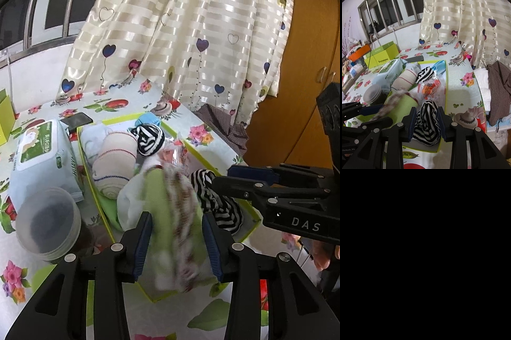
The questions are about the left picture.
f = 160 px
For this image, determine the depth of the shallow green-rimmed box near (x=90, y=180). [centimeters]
The shallow green-rimmed box near (x=90, y=180) sits about 17.3cm away.
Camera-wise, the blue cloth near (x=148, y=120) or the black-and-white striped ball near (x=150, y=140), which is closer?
It's the black-and-white striped ball.
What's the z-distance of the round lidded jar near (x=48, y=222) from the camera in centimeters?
Roughly 10.4cm from the viewpoint.
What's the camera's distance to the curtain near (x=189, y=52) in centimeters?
Depth: 44.5cm.
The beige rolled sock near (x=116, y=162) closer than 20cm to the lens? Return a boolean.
True
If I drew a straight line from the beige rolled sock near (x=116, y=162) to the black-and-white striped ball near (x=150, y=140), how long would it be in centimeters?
Looks like 6.4cm.
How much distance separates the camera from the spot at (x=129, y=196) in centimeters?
It's about 14.1cm away.
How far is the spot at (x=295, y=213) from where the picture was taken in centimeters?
Its depth is about 7.0cm.
